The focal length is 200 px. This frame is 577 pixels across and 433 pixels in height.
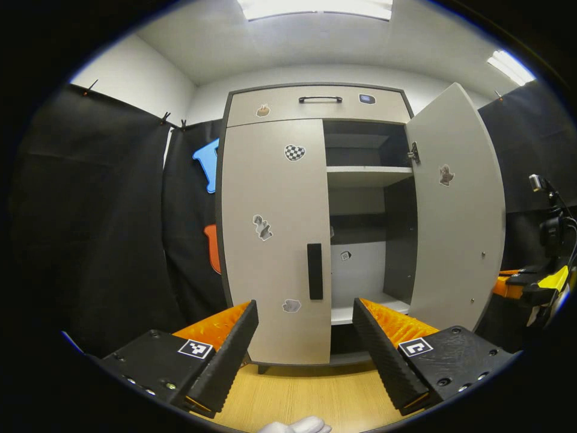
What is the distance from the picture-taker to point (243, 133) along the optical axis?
428 millimetres

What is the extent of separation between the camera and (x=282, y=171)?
1.364 ft

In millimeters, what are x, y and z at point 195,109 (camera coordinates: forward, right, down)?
(1399, -909, -1141)

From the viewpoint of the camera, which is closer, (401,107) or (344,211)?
(401,107)

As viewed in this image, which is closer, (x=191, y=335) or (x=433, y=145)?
(x=191, y=335)

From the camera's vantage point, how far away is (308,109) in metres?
0.42

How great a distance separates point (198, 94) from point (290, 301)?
6.999 ft

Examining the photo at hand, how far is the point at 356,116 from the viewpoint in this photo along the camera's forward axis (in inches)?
15.91

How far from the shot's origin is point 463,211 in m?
0.22

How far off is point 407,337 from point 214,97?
2043 millimetres

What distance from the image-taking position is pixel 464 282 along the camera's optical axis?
20.0cm

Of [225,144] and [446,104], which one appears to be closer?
[446,104]

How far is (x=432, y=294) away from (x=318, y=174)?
1.301ft

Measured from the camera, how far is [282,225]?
1.354ft

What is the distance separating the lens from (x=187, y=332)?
3.30 inches

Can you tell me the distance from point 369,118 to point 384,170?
0.529 feet

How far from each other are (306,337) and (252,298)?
0.18 meters

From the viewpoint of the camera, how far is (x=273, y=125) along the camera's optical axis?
0.42m

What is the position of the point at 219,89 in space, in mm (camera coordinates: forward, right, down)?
(1404, -722, -1403)

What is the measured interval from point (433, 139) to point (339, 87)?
0.31m

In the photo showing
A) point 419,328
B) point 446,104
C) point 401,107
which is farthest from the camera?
point 401,107

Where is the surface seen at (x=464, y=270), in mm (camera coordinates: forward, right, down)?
(204, 287, 102)

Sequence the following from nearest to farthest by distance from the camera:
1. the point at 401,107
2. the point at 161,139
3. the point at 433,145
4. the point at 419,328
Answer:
1. the point at 419,328
2. the point at 433,145
3. the point at 401,107
4. the point at 161,139
